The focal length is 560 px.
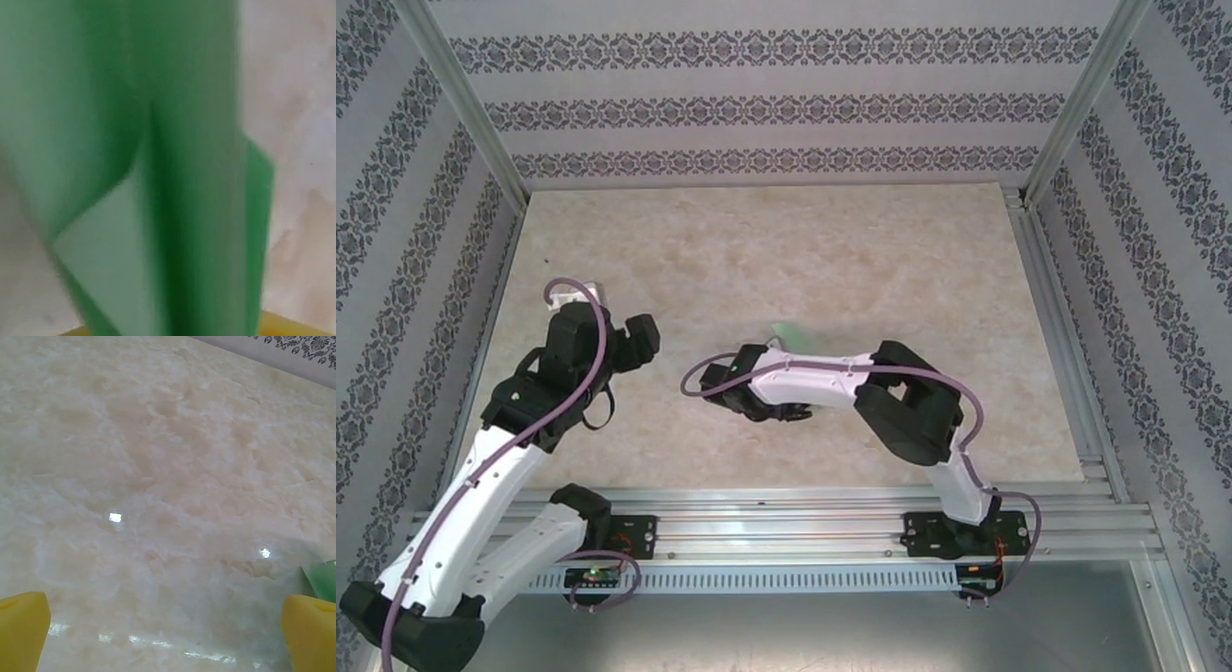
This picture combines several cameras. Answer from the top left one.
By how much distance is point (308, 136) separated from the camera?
0.18 meters

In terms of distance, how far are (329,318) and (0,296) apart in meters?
0.14

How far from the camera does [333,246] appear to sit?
0.678 ft

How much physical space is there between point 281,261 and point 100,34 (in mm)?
111

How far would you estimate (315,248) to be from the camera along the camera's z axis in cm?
19.9

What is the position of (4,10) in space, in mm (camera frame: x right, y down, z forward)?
(-29, -28, 97)

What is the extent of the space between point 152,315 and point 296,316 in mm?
153

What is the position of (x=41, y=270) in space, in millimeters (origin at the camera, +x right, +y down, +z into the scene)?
(-28, 23, 127)

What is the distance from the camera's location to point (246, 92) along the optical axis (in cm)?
15.6

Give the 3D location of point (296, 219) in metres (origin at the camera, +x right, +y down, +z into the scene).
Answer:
(0.043, 0.017, 0.187)

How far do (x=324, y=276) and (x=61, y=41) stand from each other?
0.14 metres

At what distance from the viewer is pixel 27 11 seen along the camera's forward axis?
9.9cm

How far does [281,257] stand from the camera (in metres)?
0.19

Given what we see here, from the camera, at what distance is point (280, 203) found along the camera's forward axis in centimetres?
17.9

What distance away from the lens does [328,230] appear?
0.663 feet

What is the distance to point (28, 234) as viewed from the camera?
0.12m
